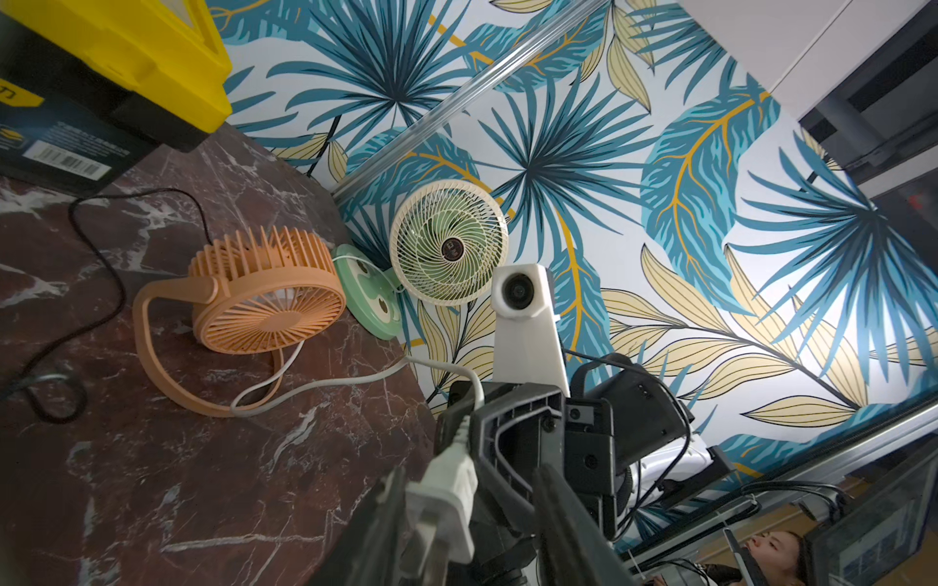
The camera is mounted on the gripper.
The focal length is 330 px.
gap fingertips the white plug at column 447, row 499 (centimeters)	0.8
